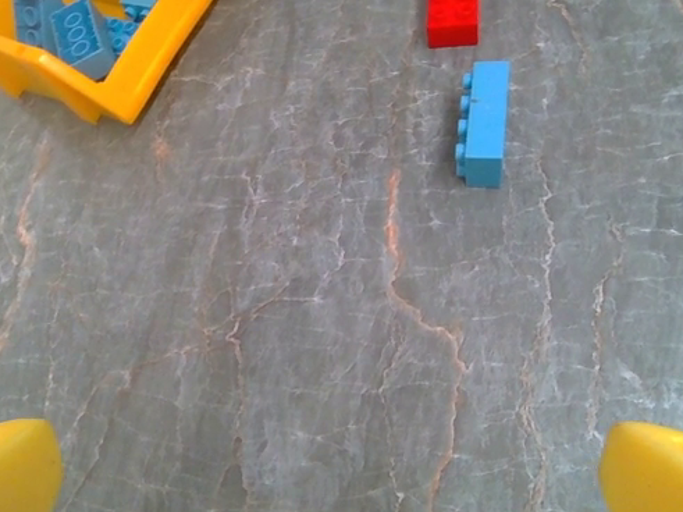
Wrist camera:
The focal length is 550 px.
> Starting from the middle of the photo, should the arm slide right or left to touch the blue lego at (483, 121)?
right
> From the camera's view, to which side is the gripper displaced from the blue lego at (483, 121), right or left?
left
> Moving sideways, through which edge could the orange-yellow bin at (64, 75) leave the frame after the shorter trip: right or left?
left
